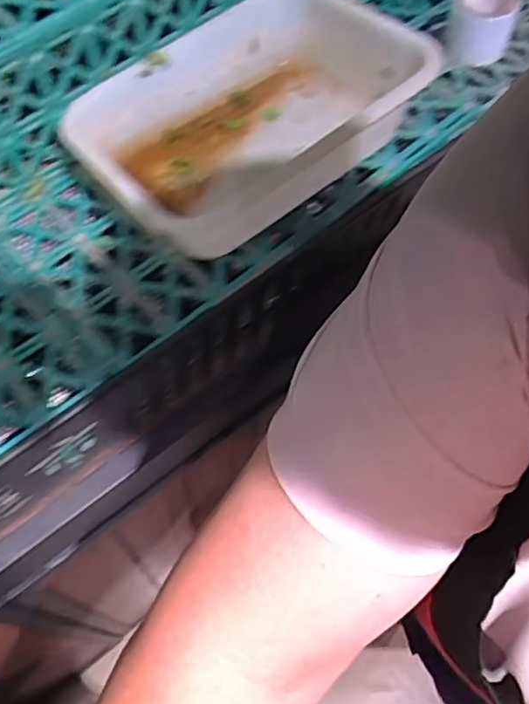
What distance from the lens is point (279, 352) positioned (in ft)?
1.815

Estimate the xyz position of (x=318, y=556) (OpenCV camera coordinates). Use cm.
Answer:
(2.0, 7.5, 22.9)

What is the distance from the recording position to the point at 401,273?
0.221 m

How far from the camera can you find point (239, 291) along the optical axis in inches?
17.30

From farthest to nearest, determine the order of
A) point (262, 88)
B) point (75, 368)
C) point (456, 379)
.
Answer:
point (262, 88) > point (75, 368) > point (456, 379)

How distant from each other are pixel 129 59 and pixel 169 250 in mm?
149

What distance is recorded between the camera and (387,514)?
0.743 feet

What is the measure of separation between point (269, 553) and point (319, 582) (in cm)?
2.1

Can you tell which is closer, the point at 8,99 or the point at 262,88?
the point at 8,99

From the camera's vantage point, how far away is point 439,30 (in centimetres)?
54.1

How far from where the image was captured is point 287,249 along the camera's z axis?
0.458 metres

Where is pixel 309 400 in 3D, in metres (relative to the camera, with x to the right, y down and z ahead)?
(0.017, 0.019, 0.245)

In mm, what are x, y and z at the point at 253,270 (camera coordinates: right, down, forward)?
(-8, -57, 452)

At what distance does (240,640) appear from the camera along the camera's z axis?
0.766 feet

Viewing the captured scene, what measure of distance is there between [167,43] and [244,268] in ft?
0.615

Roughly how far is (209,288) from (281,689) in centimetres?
27.8

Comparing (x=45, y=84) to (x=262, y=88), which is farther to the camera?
(x=262, y=88)

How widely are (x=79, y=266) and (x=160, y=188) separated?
0.291ft

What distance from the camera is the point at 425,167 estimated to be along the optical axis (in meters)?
0.485

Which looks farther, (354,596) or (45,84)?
(45,84)

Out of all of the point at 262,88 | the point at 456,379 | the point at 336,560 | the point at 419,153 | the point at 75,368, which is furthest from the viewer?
the point at 262,88

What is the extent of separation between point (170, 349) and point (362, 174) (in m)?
0.202

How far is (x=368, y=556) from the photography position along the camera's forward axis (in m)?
0.229
